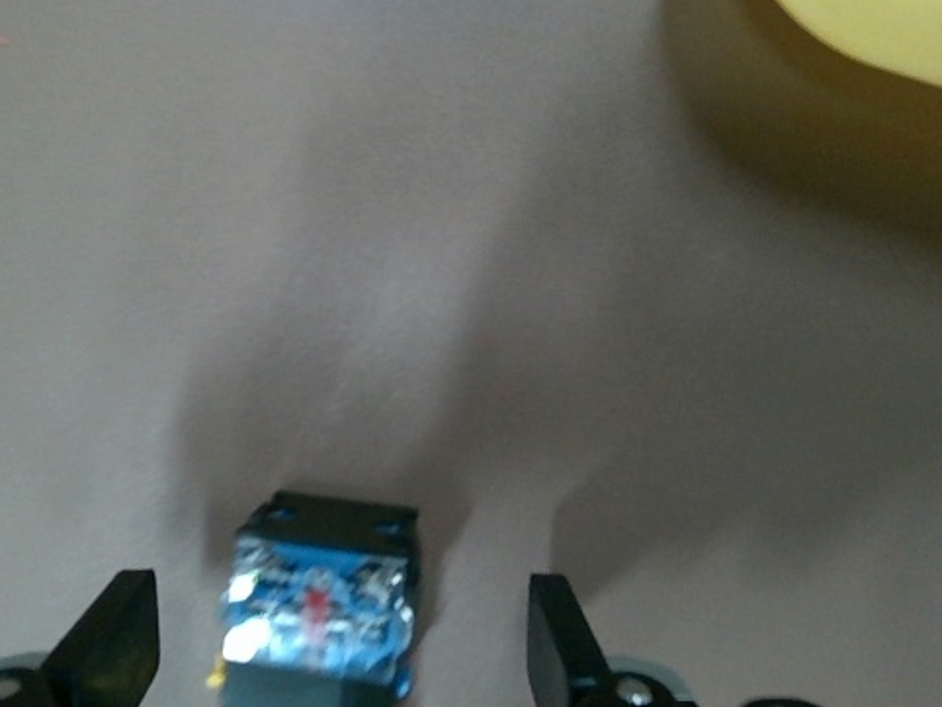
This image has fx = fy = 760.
Camera distance of the yellow tray at (935,8)? No need to be exact. Answer in a sentence.

That's 4 inches.

How much should the hand move in the plane perpendicular to the gripper's axis to point right at the yellow tray at (935,8)? No need to be exact. Tell me briefly.

Approximately 4 inches right and 4 inches up.

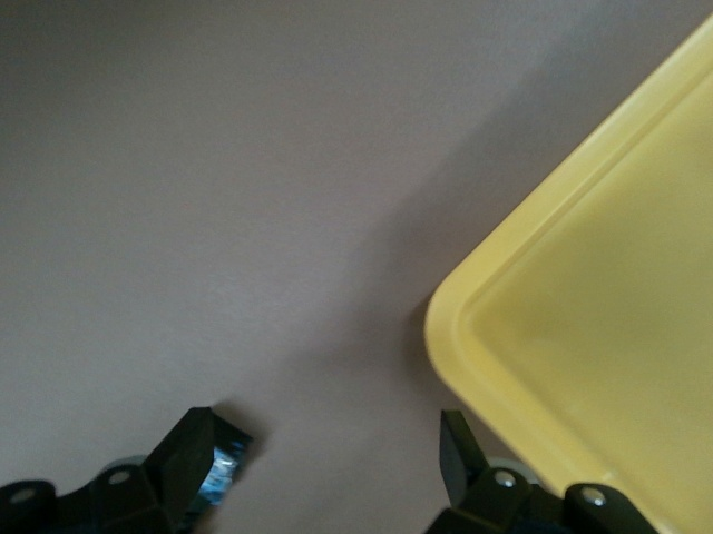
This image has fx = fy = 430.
Camera distance of the yellow tray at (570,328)? No need to be exact. Answer in a sentence.

That's 9 inches.

How much should the hand move in the plane perpendicular to the gripper's axis to point right at the yellow tray? No need to be exact. Tell me briefly.

Approximately 5 inches right and 1 inch up.

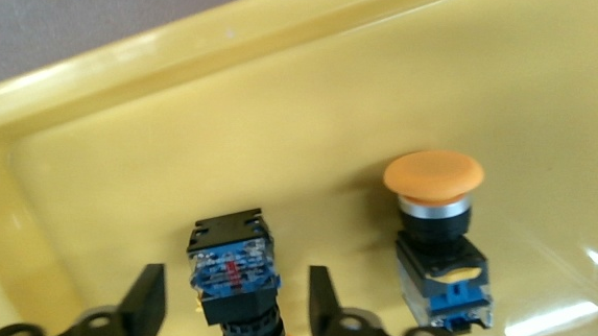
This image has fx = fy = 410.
Camera distance of the yellow tray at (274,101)? No need to be exact. Answer in a sentence.

That's 7 inches.

How much should the hand move in the plane perpendicular to the gripper's axis to point right at the yellow-capped button at (432,177)? No need to be exact. Tell me briefly.

Approximately 3 inches right and 2 inches up.

